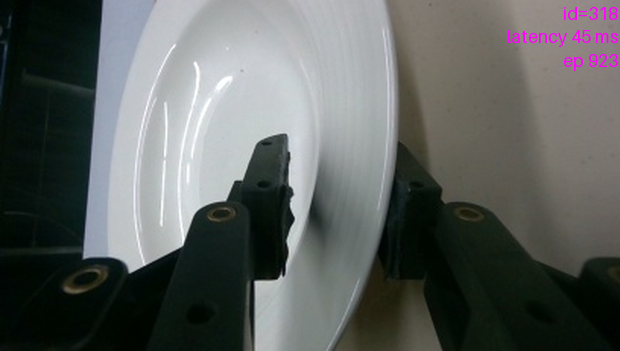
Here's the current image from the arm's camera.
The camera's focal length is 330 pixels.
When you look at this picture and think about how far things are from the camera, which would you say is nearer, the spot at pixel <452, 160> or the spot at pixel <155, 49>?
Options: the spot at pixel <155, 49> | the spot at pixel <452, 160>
the spot at pixel <452, 160>
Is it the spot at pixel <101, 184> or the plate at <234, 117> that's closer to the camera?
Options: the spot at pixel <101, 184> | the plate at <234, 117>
the plate at <234, 117>
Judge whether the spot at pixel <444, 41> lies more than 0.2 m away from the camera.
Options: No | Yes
No
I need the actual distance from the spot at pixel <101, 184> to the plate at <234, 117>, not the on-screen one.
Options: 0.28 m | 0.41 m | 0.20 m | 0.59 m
0.28 m
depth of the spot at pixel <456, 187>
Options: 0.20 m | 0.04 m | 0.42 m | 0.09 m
0.09 m
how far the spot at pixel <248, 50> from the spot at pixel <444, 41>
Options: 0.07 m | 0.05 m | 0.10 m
0.10 m
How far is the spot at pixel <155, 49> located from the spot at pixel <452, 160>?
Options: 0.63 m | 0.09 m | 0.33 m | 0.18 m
0.18 m
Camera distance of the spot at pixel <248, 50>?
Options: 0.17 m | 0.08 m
0.17 m
